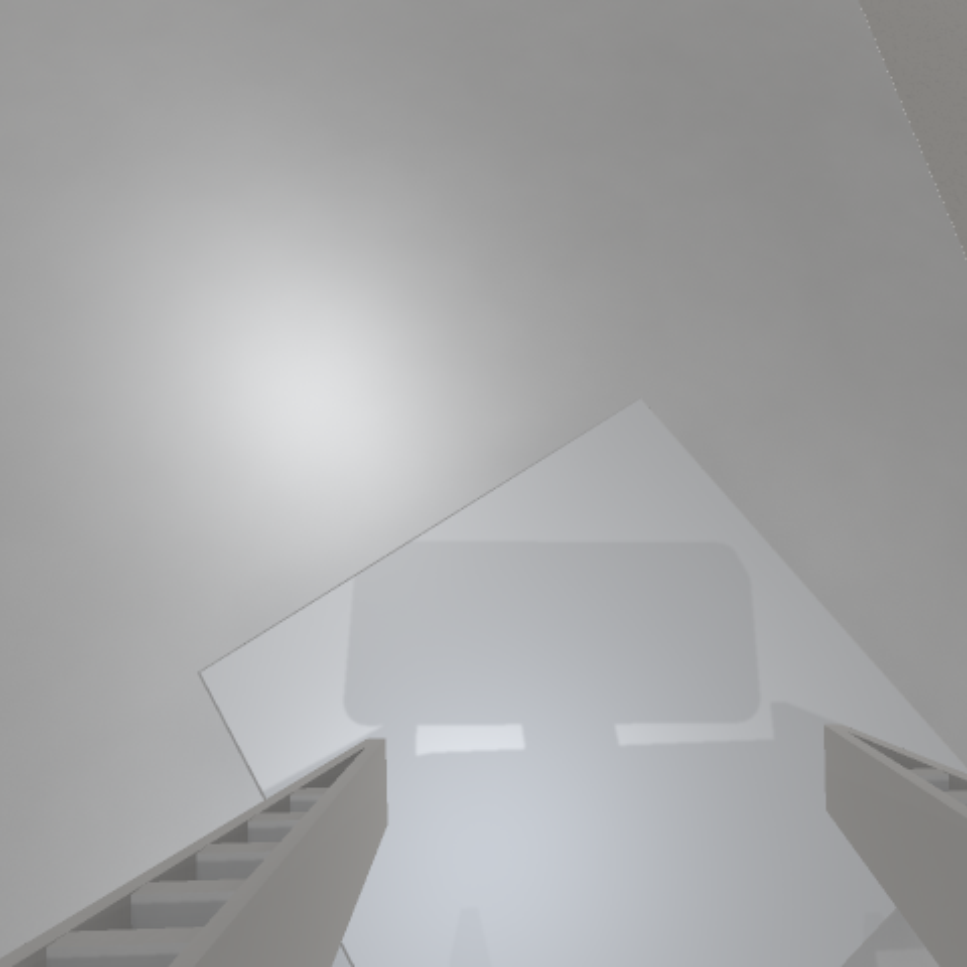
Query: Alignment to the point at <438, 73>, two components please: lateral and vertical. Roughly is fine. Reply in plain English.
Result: The horizontal and vertical correction to target the point at <438, 73> is 6cm left and 25cm up.
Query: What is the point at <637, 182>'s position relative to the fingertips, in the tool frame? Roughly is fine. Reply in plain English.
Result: Getting the fingertips onto the point at <637, 182> requires moving 3cm right, 19cm up and 19cm forward.
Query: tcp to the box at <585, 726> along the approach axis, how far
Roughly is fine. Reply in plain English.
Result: In the pointing direction, the distance still to close between the jaws and the box is 4cm.
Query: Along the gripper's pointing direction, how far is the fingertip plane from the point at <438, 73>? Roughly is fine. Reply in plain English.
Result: The along-axis distance from the fingertips to the point at <438, 73> works out to 21cm.
